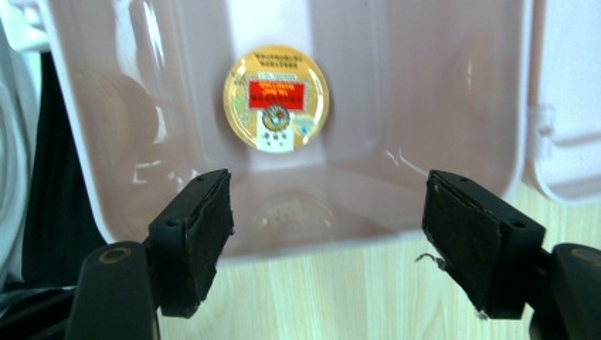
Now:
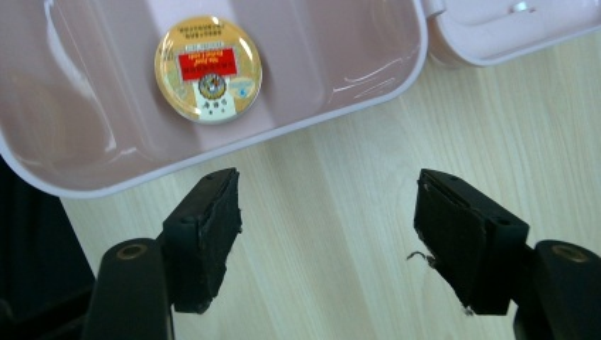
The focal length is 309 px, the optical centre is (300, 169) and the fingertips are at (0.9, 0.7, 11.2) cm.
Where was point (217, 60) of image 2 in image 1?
[287, 93]
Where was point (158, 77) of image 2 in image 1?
[225, 99]
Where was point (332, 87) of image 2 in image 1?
[387, 148]
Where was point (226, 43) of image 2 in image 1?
[299, 77]
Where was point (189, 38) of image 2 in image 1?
[263, 66]
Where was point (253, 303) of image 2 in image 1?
[265, 317]
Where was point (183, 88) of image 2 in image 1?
[247, 115]
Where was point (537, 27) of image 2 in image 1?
out of view
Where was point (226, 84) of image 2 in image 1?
[289, 118]
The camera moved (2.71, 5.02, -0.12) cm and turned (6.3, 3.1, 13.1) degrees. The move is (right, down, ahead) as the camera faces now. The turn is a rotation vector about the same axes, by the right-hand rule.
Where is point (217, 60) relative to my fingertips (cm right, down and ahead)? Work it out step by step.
In image 1: (287, 93)
Lens distortion: small
Corrected for the turn = (287, 93) rotated by (-6.3, -3.1, -13.1) degrees = (258, 134)
Shift in y = 134 - 60 = 74 px
Pixels from centre = 134 - 169 = -35 px
Depth = (focal length * move down - pixels from centre * move ahead) / shift = (309 * 5.02 - (-35) * (-0.12)) / 74 = (1551.18 - 4.2) / 74 = 1546.98 / 74 = 20.9 cm
Right of the camera = (x - centre x) * depth / focal length = (217 - 300) * 20.9 / 309 = -5.6 cm
Down from the camera = (y - centre y) * depth / focal length = (60 - 169) * 20.9 / 309 = -7.4 cm
Offset = (right, down, depth) - fingertips = (-5.6, -7.4, 20.9) - (0.9, 0.7, 11.2) = (-6.5, -8.1, 9.7) cm
Is that point where the fingertips would close? no
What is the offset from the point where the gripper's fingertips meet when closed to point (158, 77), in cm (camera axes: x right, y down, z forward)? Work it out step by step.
In image 1: (225, 99)
Lens distortion: small
Corrected for the turn = (225, 99) rotated by (-6.3, -3.1, -13.1) degrees = (198, 153)
Shift in y = 153 - 77 = 76 px
Pixels from centre = 153 - 169 = -16 px
Depth = (focal length * move down - pixels from centre * move ahead) / shift = (309 * 5.02 - (-16) * (-0.12)) / 76 = (1551.18 - 1.92) / 76 = 1549.26 / 76 = 20.4 cm
Right of the camera = (x - centre x) * depth / focal length = (158 - 300) * 20.4 / 309 = -9.4 cm
Down from the camera = (y - centre y) * depth / focal length = (77 - 169) * 20.4 / 309 = -6.1 cm
Offset = (right, down, depth) - fingertips = (-9.4, -6.1, 20.4) - (0.9, 0.7, 11.2) = (-10.3, -6.8, 9.2) cm
Is that point where the fingertips would close? no
